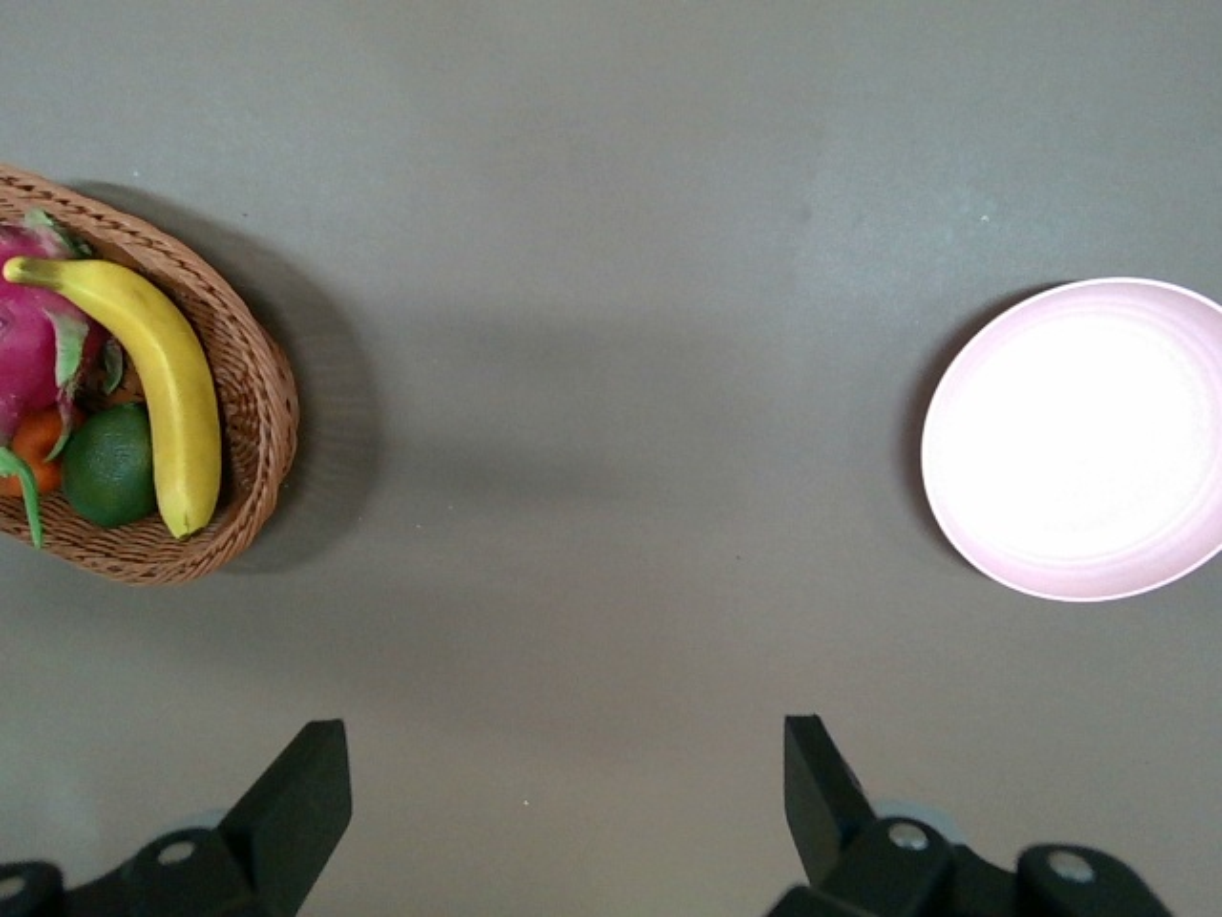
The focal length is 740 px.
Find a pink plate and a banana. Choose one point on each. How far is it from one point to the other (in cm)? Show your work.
Pink plate: pixel (1072, 440), depth ~ 45.2 cm
Banana: pixel (111, 295), depth ~ 46.0 cm
Gap in the image plane ~ 60.5 cm
Depth gap = 46.0 - 45.2 = 0.8 cm
Total distance = sqrt(gap in the image plane**2 + depth gap**2) = sqrt(60.5**2 + 0.8**2) = 60.5 cm
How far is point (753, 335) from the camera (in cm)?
47.5
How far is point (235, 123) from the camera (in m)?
0.494
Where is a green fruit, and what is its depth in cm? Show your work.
Position in the image: (107, 453)
Opposite edges: (102, 411), (111, 526)
Size in the image = sqrt((111 - 102)**2 + (526 - 411)**2) = 115 px
Real size ~ 7.8 cm
Depth = focal length * real size / size in the image = 740 * 7.8 / 115 = 50.2 cm
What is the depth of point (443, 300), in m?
0.500
